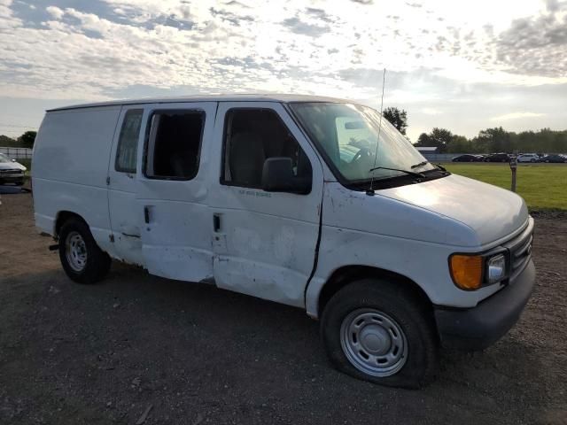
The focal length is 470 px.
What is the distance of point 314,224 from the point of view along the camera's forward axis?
3666 mm

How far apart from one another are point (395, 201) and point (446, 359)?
5.23 feet

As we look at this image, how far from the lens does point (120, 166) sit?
16.9ft

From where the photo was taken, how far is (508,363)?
3.91 meters

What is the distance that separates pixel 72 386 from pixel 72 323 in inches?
52.1

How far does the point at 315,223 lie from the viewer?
366 centimetres

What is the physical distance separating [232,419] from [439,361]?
180 centimetres

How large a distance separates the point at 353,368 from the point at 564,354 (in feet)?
6.24

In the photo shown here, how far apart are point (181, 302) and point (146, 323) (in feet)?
1.96

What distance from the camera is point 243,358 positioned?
13.2 feet

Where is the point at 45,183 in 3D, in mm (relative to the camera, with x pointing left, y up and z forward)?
(3104, 376, 6148)

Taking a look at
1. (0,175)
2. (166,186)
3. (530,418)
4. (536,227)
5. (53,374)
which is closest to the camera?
(530,418)

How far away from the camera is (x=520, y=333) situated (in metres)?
4.46

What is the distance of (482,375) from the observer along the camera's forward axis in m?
3.73

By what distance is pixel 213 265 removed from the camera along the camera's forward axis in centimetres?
436

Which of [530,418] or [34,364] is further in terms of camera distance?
[34,364]

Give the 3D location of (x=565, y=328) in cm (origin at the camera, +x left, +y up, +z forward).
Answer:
(-271, -112, 453)

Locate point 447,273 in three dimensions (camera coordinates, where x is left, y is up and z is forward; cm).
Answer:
(-108, -40, 310)

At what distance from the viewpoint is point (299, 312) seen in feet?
16.5

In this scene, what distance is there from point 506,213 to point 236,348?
8.25 ft

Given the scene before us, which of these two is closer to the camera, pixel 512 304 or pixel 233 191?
pixel 512 304

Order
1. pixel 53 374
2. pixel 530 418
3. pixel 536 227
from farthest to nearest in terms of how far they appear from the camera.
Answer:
pixel 536 227, pixel 53 374, pixel 530 418

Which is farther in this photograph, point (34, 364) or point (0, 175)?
point (0, 175)
